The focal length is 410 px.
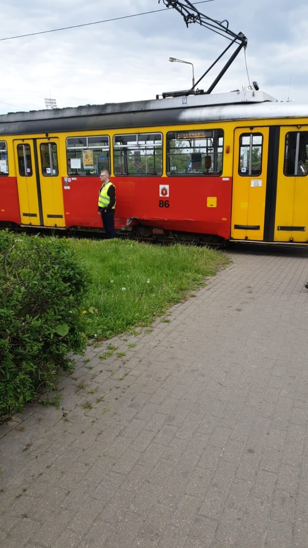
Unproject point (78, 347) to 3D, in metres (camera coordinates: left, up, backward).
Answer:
(0.70, -0.68, -3.85)

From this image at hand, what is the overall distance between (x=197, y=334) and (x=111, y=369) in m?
1.31

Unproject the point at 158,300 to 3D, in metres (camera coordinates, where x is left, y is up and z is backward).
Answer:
(-0.06, -0.40, -6.07)

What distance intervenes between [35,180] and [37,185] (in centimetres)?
16

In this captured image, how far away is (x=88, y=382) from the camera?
3.88m

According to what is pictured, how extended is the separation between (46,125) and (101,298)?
7.81 metres

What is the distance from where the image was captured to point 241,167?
915 cm

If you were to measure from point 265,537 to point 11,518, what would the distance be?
56.0 inches

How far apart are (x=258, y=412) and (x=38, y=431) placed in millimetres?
1758

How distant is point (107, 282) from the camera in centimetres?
664

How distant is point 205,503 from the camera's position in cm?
246

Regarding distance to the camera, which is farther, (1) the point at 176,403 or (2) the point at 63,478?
(1) the point at 176,403

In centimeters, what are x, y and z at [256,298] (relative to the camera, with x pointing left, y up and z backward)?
(-159, -38, -640)

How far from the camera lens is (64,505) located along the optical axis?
2.45m

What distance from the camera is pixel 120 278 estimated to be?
685 centimetres

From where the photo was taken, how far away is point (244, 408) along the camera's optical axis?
3.45 m

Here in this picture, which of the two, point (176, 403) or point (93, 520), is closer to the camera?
point (93, 520)

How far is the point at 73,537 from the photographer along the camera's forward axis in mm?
2244

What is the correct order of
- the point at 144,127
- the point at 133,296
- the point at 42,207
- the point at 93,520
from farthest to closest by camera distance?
1. the point at 42,207
2. the point at 144,127
3. the point at 133,296
4. the point at 93,520

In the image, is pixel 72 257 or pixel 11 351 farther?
pixel 72 257

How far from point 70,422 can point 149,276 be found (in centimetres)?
404

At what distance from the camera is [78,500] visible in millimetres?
2486

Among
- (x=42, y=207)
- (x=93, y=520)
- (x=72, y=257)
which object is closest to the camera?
(x=93, y=520)
